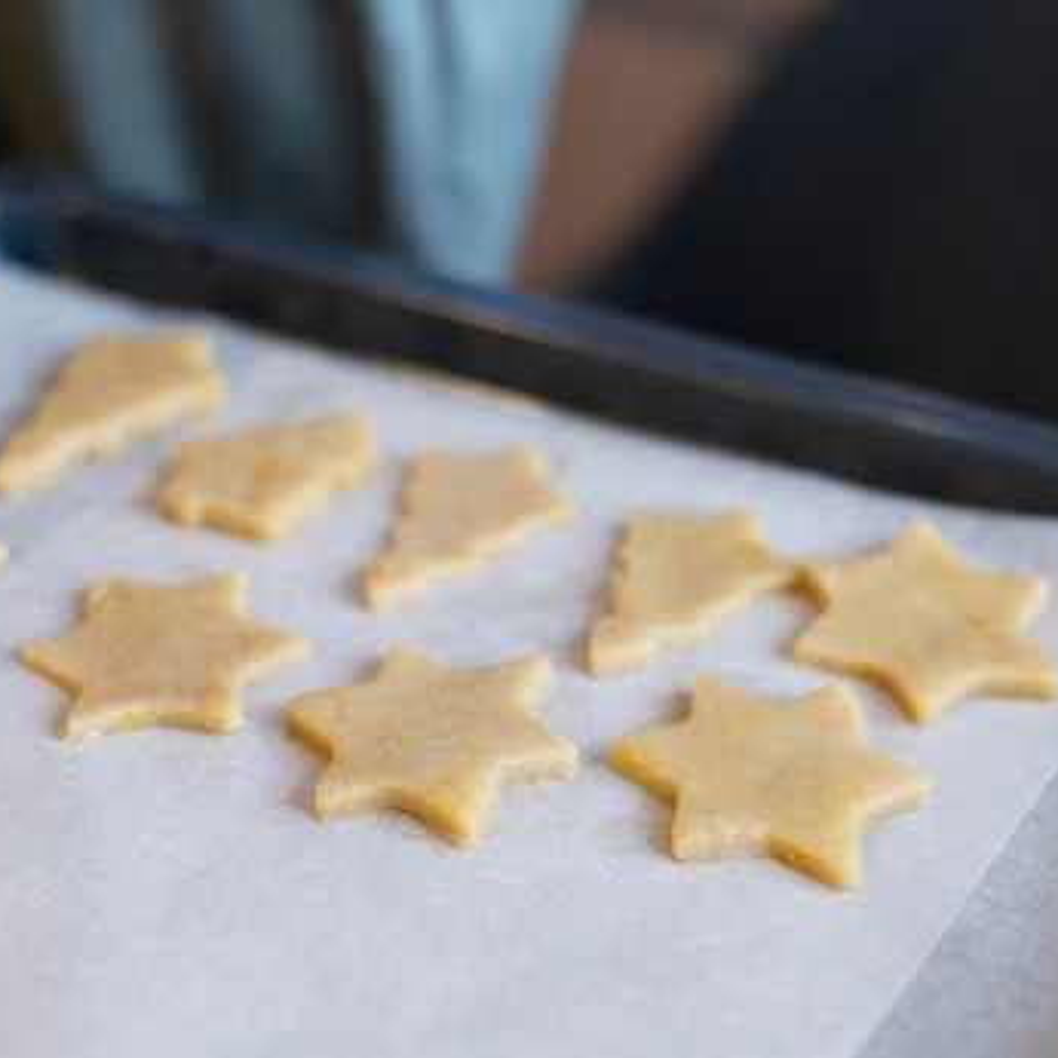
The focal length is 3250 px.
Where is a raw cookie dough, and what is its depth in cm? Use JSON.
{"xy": [771, 780], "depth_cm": 65.3}
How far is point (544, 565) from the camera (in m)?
0.722
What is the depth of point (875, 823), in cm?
64.8
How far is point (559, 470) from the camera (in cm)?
74.7
